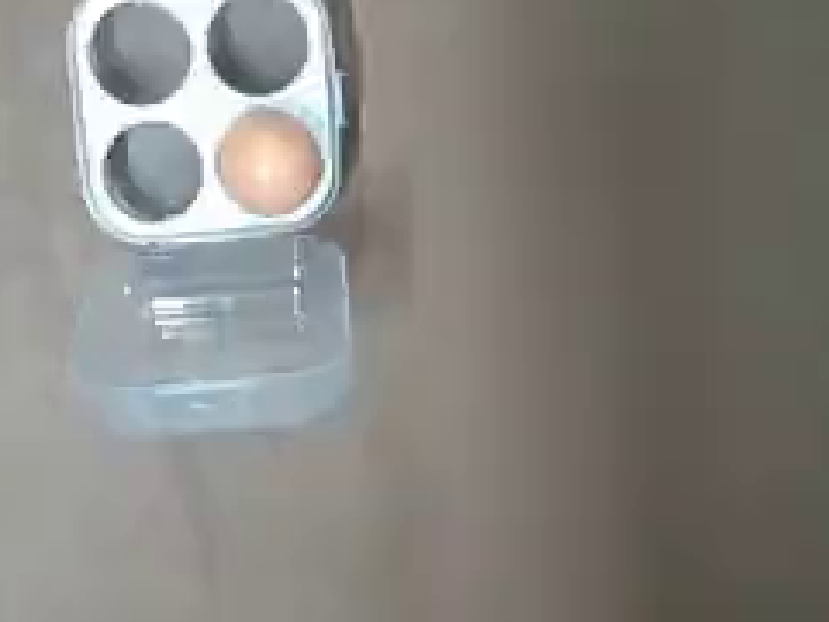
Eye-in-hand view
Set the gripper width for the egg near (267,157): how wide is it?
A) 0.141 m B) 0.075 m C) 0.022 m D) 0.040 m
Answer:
D
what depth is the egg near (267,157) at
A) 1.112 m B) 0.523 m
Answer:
B
